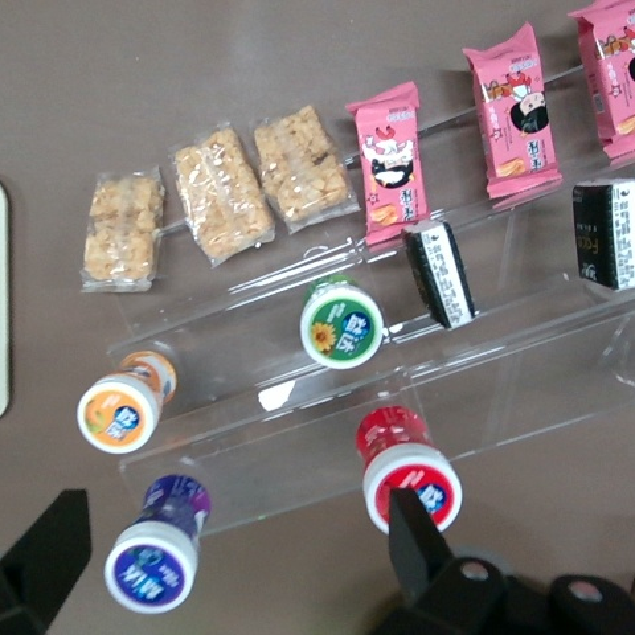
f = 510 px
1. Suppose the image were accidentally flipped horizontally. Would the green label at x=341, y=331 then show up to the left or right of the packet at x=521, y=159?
right
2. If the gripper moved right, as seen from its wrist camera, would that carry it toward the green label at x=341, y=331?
yes
